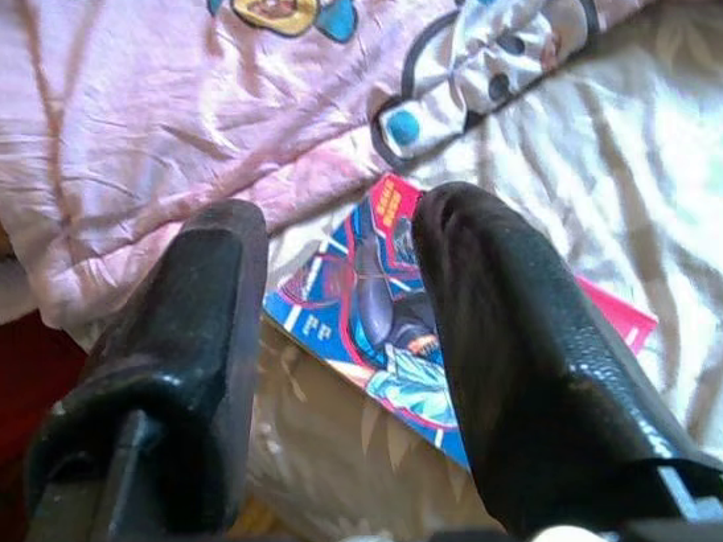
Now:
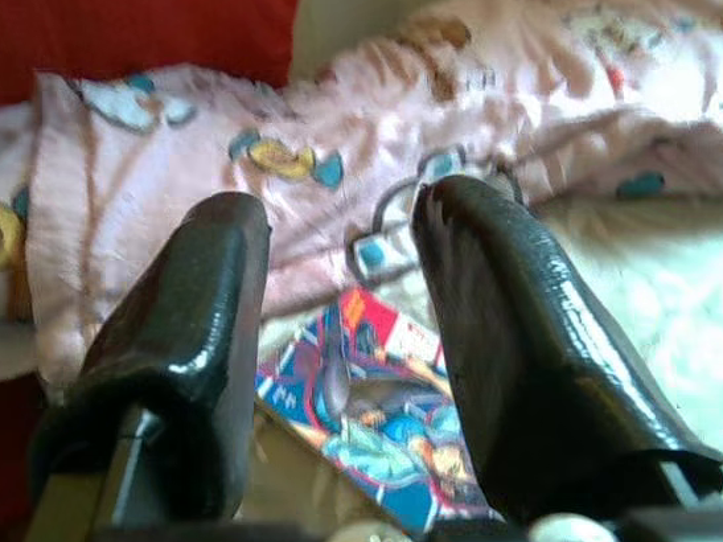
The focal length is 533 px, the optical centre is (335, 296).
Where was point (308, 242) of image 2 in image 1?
[323, 122]
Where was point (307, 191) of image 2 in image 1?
[313, 49]
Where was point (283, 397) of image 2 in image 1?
[315, 327]
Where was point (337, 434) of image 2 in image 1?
[383, 368]
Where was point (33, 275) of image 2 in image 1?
[2, 209]
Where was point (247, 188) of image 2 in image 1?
[238, 54]
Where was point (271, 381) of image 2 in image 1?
[299, 309]
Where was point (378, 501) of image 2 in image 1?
[437, 446]
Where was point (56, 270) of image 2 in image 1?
[26, 200]
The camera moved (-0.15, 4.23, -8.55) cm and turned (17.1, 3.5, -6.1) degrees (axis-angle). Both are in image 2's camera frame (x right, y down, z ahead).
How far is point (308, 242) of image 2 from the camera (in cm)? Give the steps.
Same point in image 1: (323, 122)
Lens distortion: small
Corrected for the turn = (323, 122) rotated by (-17.1, -3.5, 6.1) degrees = (301, 284)
Parallax in y = 284 - 242 = 42 px
Pixels from centre = 284 - 296 = -12 px
Depth = (focal length * move down - pixels from centre * move ahead) / parallax = (533 * 4.23 - (-12) * (-8.55)) / 42 = (2254.59 - 102.6) / 42 = 2151.99 / 42 = 51.2 cm
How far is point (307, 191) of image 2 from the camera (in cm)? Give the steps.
Same point in image 1: (313, 49)
Lens distortion: small
Corrected for the turn = (313, 49) rotated by (-17.1, -3.5, 6.1) degrees = (300, 220)
Parallax in y = 220 - 191 = 29 px
Pixels from centre = 220 - 296 = -76 px
Depth = (focal length * move down - pixels from centre * move ahead) / parallax = (533 * 4.23 - (-76) * (-8.55)) / 29 = (2254.59 - 649.8) / 29 = 1604.79 / 29 = 55.3 cm
